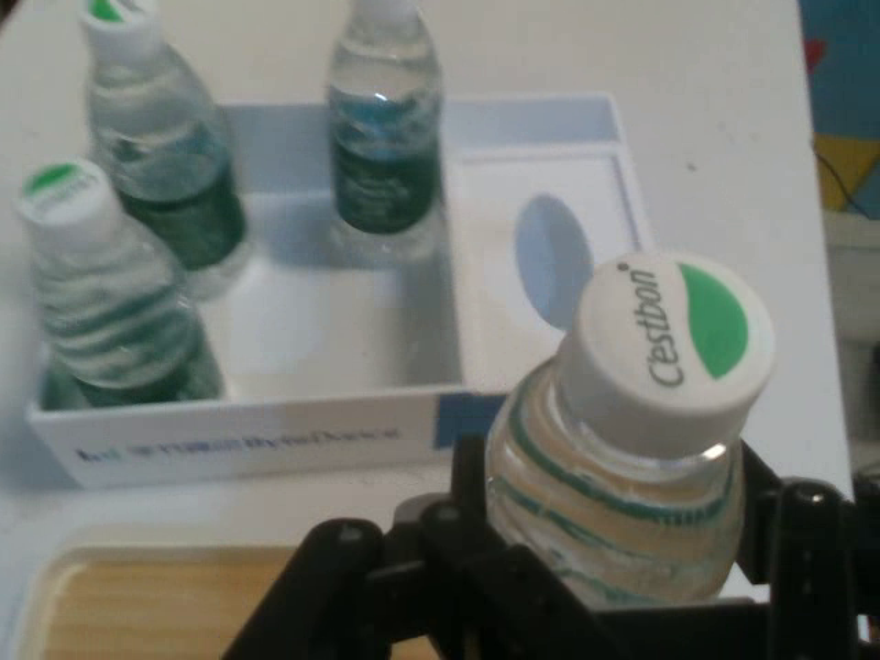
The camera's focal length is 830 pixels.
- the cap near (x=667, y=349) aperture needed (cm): 3.1
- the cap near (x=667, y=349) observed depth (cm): 13.8
